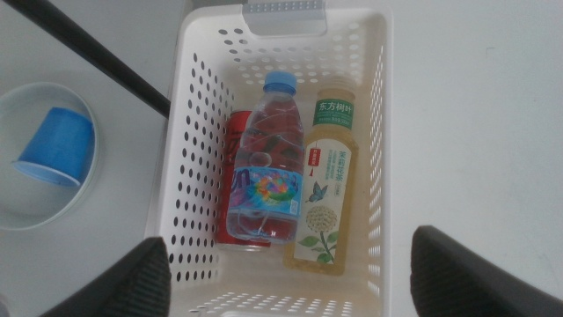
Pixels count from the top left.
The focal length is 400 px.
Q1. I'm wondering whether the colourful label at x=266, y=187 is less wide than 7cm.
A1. yes

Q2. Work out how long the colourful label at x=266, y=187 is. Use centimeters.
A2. 6.2

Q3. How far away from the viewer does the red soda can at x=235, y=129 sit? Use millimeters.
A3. 432

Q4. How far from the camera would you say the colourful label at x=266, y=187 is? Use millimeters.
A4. 328

